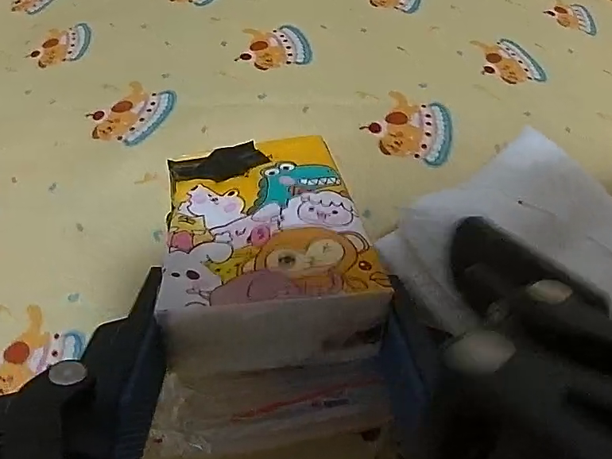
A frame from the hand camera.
For a two-finger grasp, how wide is the cartoon-printed tissue pack seen at column 276, row 276? A rough figure will do.
5 centimeters

The white cloth seen at column 532, row 190 is how far from the camera? A rough figure will do.
12 centimeters

I want to know how far the cartoon-printed tissue pack seen at column 276, row 276 is from the camera. A rough figure will do.
10 centimeters

